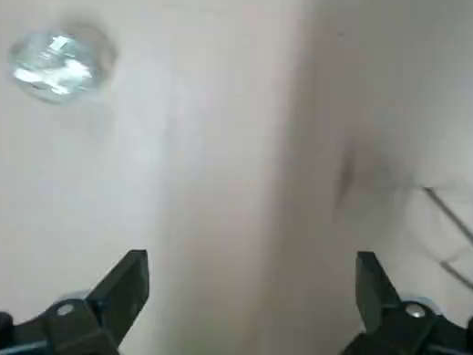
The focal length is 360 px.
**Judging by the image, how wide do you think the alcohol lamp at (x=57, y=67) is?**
0.107 m

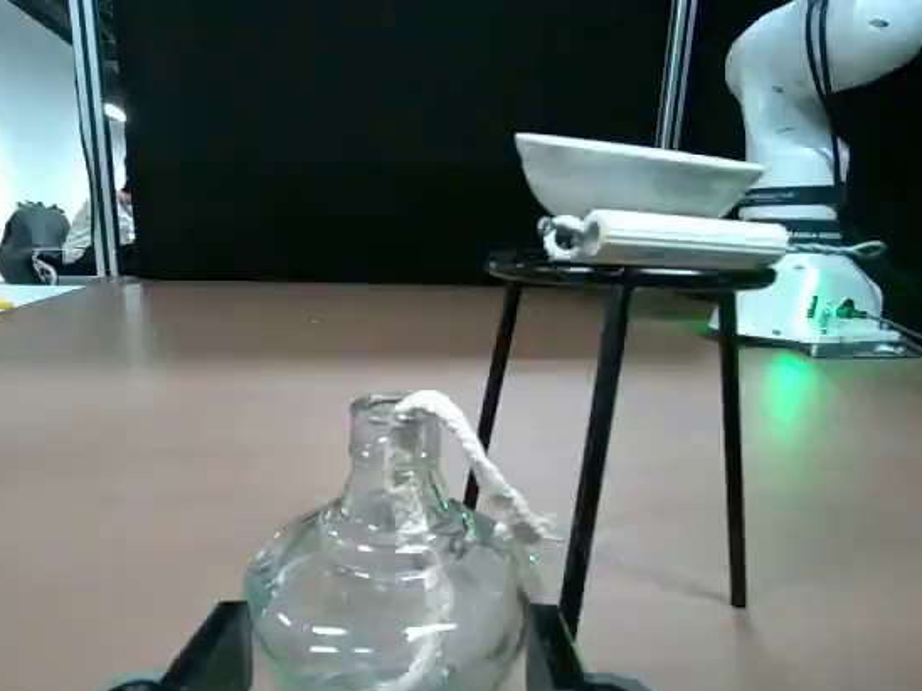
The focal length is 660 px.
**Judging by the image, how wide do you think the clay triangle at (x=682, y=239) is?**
0.012 m

